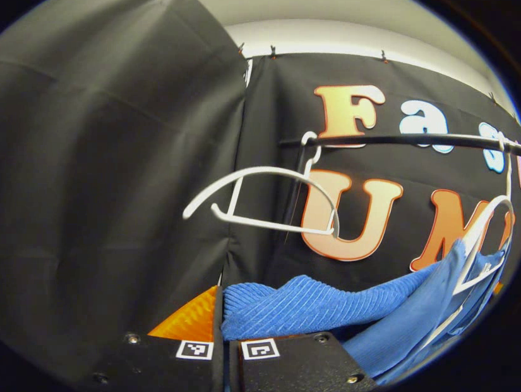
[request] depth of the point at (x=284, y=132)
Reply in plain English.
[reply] The estimated depth of the point at (x=284, y=132) from the camera is 754 mm.
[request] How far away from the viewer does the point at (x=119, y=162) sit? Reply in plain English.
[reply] Seen from the camera, the point at (x=119, y=162) lies at a depth of 329 mm.
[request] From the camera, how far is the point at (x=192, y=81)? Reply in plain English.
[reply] The point at (x=192, y=81) is at a depth of 495 mm.
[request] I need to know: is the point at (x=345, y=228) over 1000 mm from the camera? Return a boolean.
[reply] False
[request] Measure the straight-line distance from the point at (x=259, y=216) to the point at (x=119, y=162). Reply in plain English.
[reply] Taking depth into account, the point at (x=259, y=216) and the point at (x=119, y=162) are 529 mm apart.
